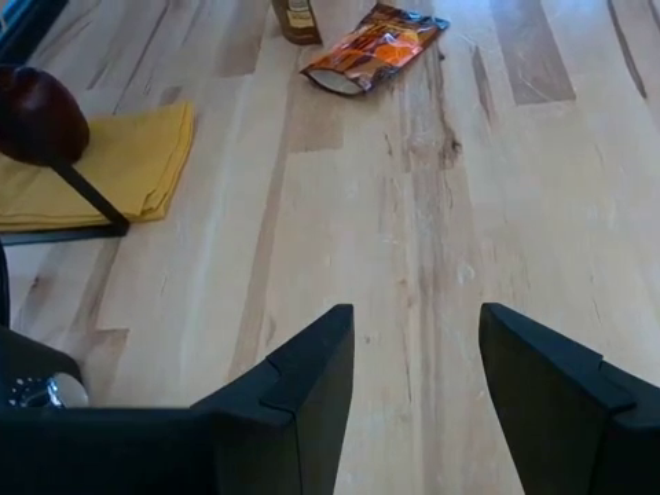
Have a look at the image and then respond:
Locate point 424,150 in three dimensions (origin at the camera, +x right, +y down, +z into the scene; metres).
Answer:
(0.069, -0.070, 0.320)

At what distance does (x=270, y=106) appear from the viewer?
38.6cm

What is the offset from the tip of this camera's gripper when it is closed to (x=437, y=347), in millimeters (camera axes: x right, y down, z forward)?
(39, 34, 131)

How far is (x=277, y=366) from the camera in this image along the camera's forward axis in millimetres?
73

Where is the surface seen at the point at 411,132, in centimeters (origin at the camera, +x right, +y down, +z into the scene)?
(6.2, -8.7, 33.2)

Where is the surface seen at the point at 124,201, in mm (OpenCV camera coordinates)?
(-152, -34, 345)

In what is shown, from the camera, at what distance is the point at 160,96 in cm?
42.8

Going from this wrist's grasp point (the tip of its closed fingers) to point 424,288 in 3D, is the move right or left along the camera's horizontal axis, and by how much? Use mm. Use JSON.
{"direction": "right", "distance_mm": 36}

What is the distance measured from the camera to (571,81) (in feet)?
1.07

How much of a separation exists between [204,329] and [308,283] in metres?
0.07

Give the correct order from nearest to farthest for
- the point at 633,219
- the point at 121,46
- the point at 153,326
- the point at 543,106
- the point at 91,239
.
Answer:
the point at 633,219
the point at 153,326
the point at 543,106
the point at 91,239
the point at 121,46

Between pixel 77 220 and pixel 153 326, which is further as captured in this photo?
pixel 77 220

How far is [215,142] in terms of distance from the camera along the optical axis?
376 mm

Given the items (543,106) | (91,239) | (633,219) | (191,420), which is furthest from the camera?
(91,239)

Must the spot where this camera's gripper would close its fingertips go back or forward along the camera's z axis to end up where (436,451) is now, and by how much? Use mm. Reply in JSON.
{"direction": "forward", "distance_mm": 103}

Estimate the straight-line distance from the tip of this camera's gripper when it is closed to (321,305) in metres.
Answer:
0.17

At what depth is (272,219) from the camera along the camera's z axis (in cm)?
31.6

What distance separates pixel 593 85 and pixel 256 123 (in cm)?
26.6

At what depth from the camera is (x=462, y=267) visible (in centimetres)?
26.2

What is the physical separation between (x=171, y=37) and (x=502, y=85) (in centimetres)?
34.9

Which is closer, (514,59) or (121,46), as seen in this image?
(514,59)

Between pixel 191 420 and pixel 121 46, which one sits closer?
pixel 191 420

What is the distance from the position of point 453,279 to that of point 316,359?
0.654 ft

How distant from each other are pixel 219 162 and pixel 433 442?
0.26 meters

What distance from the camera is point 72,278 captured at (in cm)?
32.7

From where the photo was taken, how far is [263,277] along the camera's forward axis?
291mm

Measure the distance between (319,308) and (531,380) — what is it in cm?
19.9
